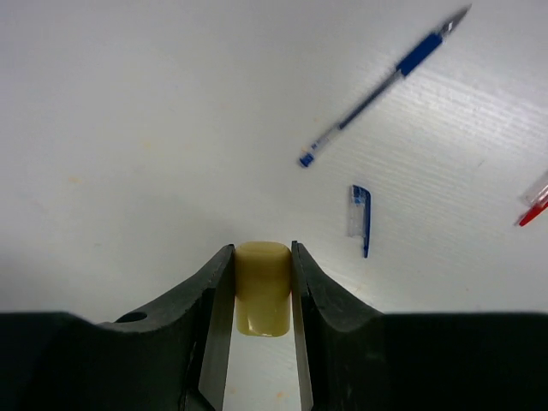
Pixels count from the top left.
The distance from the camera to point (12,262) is 11.2in.
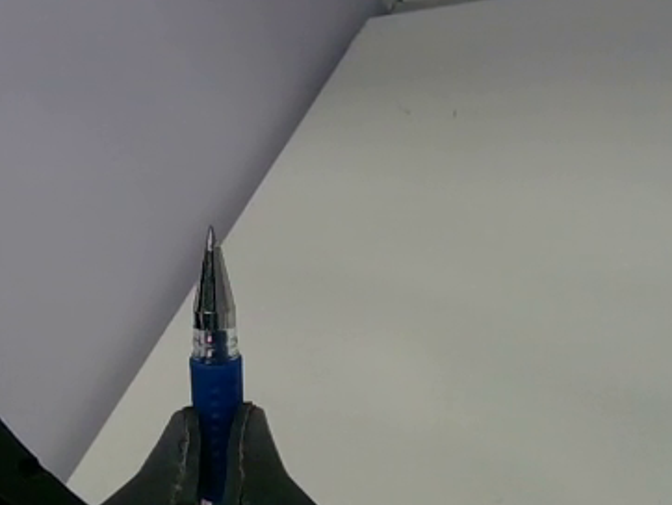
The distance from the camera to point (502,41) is 25.6in.
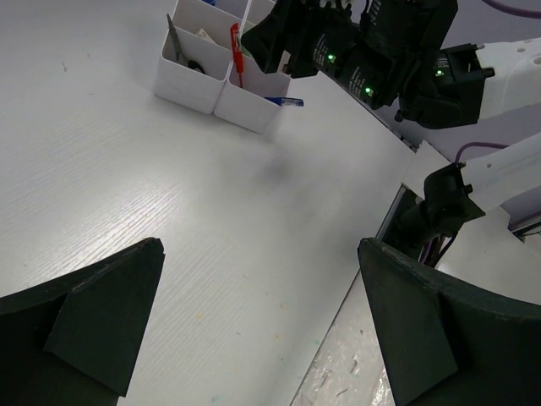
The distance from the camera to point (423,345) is 3.5in.
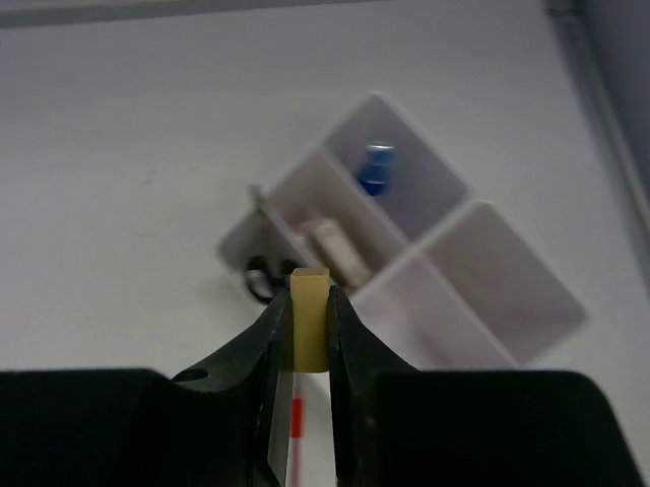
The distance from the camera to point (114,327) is 13.2in.
